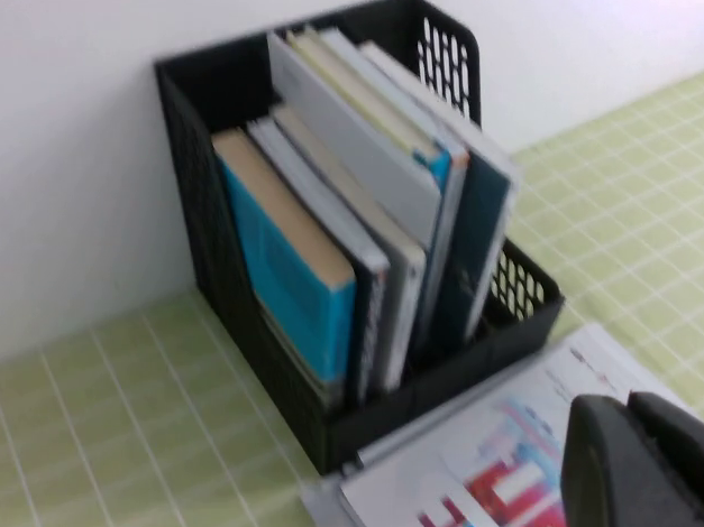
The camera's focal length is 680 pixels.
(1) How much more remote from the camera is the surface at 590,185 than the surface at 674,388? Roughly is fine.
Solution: around 189 millimetres
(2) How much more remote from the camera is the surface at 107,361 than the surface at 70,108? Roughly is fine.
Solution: around 125 millimetres
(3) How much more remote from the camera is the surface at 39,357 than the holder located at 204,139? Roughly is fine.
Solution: around 146 millimetres
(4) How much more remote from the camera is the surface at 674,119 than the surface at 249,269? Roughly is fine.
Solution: around 416 millimetres
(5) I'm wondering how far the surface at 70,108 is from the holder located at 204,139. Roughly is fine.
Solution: around 108 millimetres
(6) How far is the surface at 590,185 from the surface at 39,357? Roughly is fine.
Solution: around 636 millimetres
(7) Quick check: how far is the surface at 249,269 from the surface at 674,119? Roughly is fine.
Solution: around 693 millimetres
